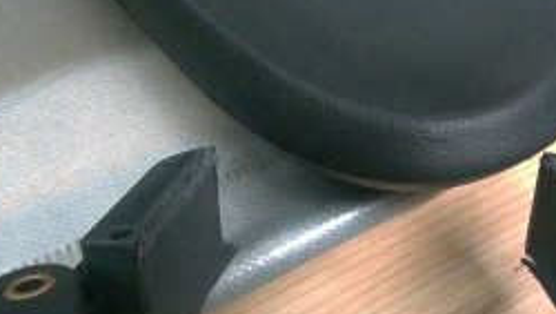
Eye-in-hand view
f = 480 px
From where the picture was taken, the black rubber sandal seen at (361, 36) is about 8.3 cm away.
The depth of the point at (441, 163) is 8.5 cm.
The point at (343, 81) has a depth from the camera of 9.1 cm.
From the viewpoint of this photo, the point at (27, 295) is 6.5 cm away.
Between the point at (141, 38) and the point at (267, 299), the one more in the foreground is the point at (267, 299).
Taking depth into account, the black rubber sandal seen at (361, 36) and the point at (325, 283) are 5.5 cm apart.
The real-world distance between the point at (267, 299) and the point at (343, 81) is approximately 5.0 cm.
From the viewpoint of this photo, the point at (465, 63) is 9.3 cm away.
